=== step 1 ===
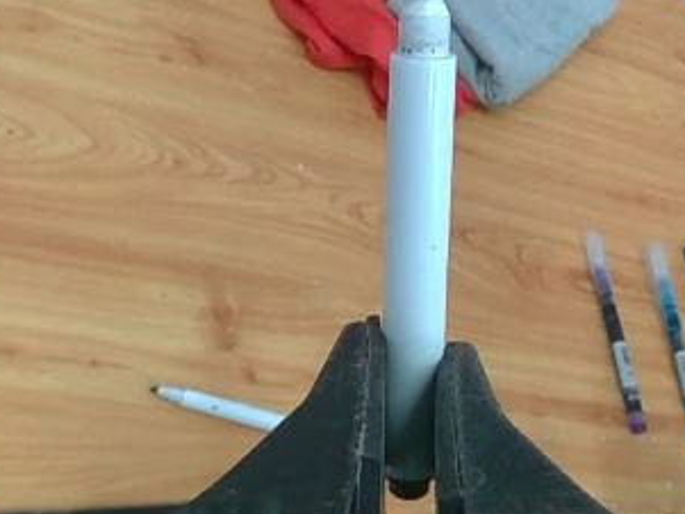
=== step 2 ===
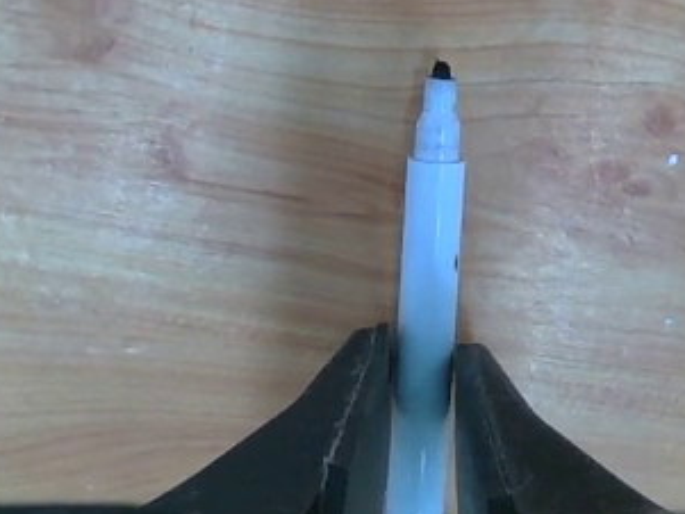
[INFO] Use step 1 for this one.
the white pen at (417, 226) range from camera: 12.4 centimeters
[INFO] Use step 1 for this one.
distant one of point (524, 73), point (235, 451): point (524, 73)
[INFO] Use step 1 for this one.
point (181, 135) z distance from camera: 51.6 centimeters
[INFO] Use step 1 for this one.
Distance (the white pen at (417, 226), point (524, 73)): 51.6 centimeters
